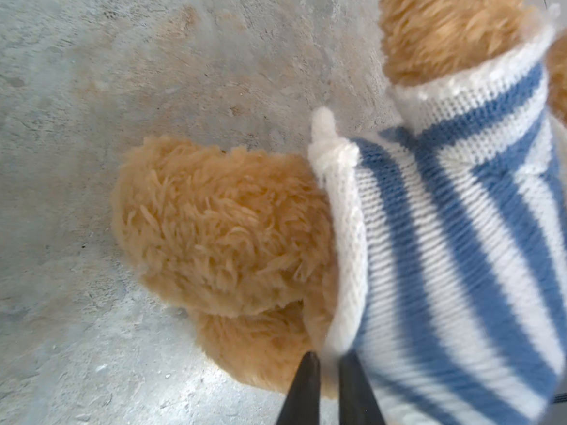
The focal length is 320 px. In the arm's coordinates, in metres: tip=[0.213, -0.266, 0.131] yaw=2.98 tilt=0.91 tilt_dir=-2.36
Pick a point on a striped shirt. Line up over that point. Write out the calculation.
Striped shirt: pixel (458, 249)
Where the gripper would land: (194, 316)
Error right in the picture ≈ 0.021 m
Error up in the picture ≈ 0.031 m
Picture right, in the arm's axes = (cos(yaw), sin(yaw)) = (cos(2.98), sin(2.98)) = (-0.987, 0.161)
Picture up, in the arm's axes = (-sin(yaw), cos(yaw)) = (-0.161, -0.987)
Move = error right × picture right + error up × picture up = 0.021 × (-0.987, 0.161) + 0.031 × (-0.161, -0.987) = (-0.026, -0.027) m
New position = tip + move = (0.213, -0.266) + (-0.026, -0.027) = (0.187, -0.293) m
Distance to move = √((-0.026)² + (-0.027)²) = 0.037 m
Lined up to begin with (within 0.02 m)? 0.037 ≥ 0.02, so no
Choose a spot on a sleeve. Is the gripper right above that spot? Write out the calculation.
Sleeve: pixel (473, 98)
Where the gripper would land: (194, 316)
Error right in the picture ≈ 0.014 m
Error up in the picture ≈ 0.066 m
Picture right, in the arm's axes = (cos(yaw), sin(yaw)) = (cos(2.98), sin(2.98)) = (-0.987, 0.161)
Picture up, in the arm's axes = (-sin(yaw), cos(yaw)) = (-0.161, -0.987)
Move = error right × picture right + error up × picture up = 0.014 × (-0.987, 0.161) + 0.066 × (-0.161, -0.987) = (-0.024, -0.063) m
New position = tip + move = (0.213, -0.266) + (-0.024, -0.063) = (0.189, -0.329) m
Distance to move = √((-0.024)² + (-0.063)²) = 0.067 m
Lined up (within 0.02 m)? 0.067 ≥ 0.02, so no
